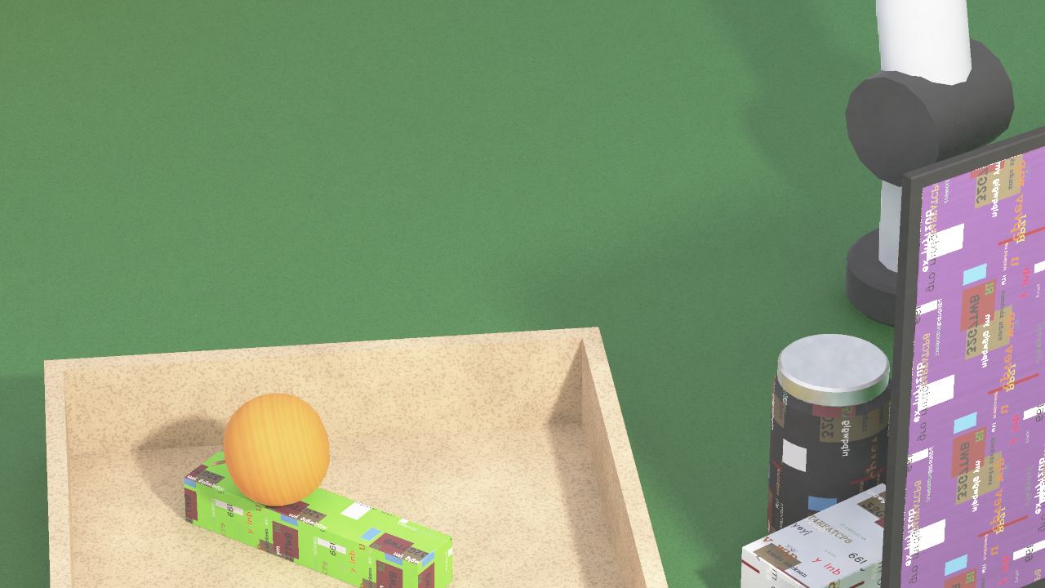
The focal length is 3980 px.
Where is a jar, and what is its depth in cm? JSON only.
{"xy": [826, 425], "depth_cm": 268.9}
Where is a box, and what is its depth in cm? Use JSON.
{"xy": [322, 532], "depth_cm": 271.7}
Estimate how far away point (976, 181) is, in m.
2.35
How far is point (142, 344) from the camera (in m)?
3.01
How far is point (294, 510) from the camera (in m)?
2.73
